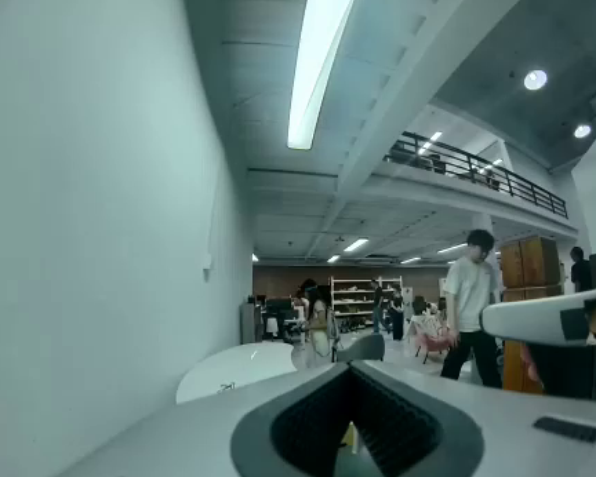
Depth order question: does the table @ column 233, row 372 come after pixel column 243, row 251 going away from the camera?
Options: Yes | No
No
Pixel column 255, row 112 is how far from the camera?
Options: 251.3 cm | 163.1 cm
163.1 cm
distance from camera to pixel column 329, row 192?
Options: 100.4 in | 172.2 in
100.4 in
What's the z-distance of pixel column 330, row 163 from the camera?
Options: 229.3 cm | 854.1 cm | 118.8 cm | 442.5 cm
229.3 cm
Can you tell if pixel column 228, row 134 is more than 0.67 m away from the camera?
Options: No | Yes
Yes
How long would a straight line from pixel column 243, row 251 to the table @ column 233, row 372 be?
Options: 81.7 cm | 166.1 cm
166.1 cm
